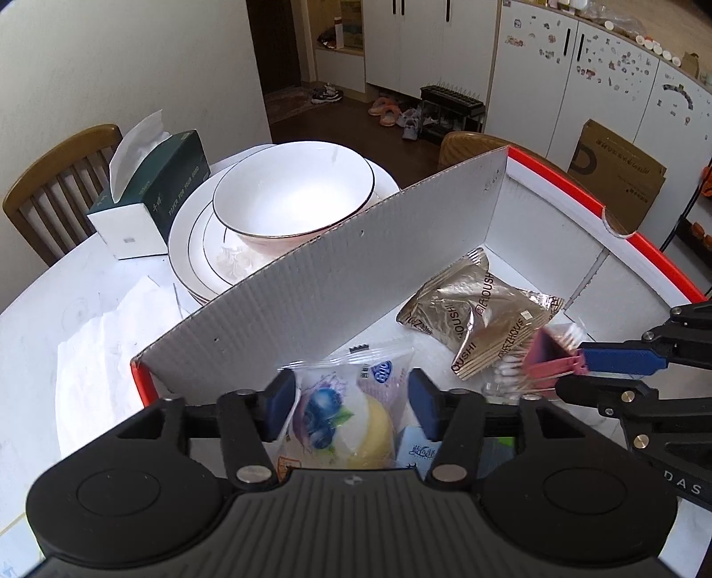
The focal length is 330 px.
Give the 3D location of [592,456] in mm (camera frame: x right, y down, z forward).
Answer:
(53, 36, 53)

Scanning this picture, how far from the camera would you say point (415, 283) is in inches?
10.06

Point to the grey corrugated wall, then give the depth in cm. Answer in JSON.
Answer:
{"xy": [321, 294], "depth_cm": 18.5}

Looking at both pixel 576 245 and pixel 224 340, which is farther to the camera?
pixel 576 245

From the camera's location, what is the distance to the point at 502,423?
8.3 centimetres

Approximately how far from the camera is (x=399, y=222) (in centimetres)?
19.2

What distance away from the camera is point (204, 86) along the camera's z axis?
82.8 centimetres

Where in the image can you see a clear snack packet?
(343, 414)

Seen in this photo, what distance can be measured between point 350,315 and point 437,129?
1982mm

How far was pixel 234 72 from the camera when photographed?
860mm

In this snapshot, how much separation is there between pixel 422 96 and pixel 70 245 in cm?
188.2

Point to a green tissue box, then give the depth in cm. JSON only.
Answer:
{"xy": [156, 191], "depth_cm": 27.5}

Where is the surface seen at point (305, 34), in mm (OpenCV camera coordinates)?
(-389, -2175, 2111)

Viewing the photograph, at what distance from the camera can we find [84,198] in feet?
2.407

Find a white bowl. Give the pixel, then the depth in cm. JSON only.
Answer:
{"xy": [294, 191], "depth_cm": 25.3}

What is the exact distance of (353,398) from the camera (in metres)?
0.154

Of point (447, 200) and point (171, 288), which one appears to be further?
point (171, 288)

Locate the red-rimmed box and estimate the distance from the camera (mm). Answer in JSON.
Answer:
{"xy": [556, 178], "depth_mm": 193}

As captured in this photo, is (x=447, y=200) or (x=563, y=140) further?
(x=563, y=140)

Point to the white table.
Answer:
(40, 320)

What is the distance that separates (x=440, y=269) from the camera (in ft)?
0.883

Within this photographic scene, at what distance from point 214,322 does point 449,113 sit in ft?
6.595

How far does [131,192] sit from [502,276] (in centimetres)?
35.9
